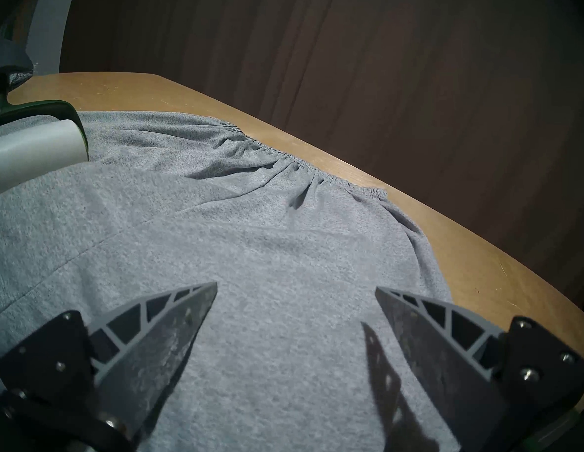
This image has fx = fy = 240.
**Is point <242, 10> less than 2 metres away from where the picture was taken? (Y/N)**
Y

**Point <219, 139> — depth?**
About 26.4 centimetres

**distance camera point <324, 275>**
About 15.0 centimetres

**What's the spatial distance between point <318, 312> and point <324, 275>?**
About 2.8 centimetres

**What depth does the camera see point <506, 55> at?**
About 61.5 centimetres

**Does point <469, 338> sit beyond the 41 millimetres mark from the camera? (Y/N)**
Y

